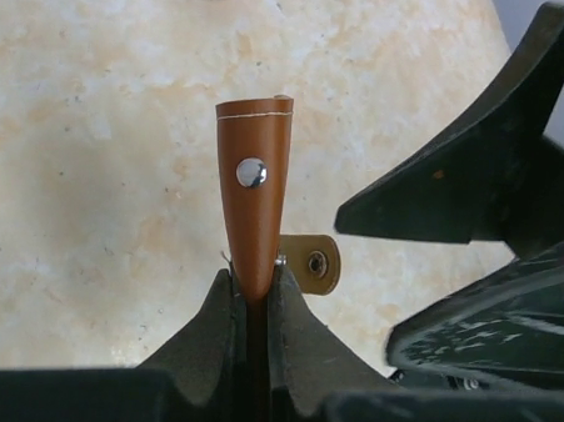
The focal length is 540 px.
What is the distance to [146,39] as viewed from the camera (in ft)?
1.110

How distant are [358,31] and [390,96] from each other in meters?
0.065

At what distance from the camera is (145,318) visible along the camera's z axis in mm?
305

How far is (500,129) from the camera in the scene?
0.216 m

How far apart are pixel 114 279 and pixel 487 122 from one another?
0.675ft

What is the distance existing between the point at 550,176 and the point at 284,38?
26.0 centimetres

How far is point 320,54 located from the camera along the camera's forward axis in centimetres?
44.6

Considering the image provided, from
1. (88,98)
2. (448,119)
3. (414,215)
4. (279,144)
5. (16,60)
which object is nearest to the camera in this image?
(279,144)

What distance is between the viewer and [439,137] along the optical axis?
0.221 meters

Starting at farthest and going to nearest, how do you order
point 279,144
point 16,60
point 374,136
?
point 374,136 > point 16,60 > point 279,144

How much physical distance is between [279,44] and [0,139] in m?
0.224

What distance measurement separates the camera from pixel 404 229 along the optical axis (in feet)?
0.762

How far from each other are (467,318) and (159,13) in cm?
28.4

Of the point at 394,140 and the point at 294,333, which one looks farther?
the point at 394,140

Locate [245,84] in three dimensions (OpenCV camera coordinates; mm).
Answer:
(-26, -91, 386)

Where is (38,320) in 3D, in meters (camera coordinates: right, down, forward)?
(-0.123, 0.055, 0.267)

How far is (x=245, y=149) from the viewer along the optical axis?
0.118 metres

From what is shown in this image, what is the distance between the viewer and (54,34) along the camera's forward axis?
0.979 ft

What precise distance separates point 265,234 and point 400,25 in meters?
0.466

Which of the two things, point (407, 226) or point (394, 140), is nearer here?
point (407, 226)

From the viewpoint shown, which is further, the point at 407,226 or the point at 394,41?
the point at 394,41

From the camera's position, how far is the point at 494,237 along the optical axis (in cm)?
24.2

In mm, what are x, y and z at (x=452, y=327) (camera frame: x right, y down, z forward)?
(49, 34, 157)
